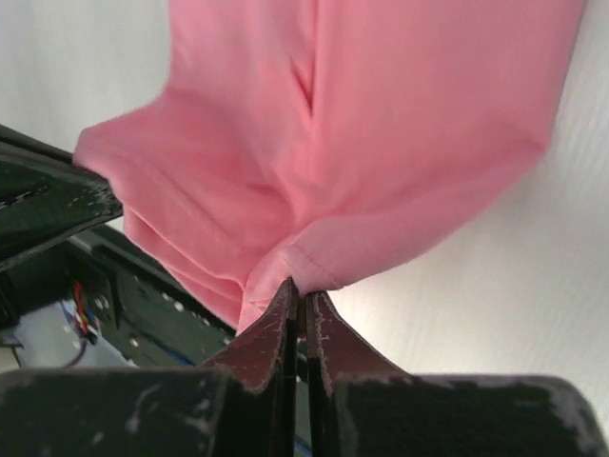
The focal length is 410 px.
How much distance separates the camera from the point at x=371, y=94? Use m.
The depth is 0.188 m.

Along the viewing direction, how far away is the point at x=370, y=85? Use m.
Roughly 0.187 m.

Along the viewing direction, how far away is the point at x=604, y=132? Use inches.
Approximately 5.5 in.

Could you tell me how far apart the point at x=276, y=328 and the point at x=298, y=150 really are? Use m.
About 0.133 m, straight-line.

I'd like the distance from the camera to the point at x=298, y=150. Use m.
Approximately 0.214 m.

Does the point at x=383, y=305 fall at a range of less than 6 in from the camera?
nope

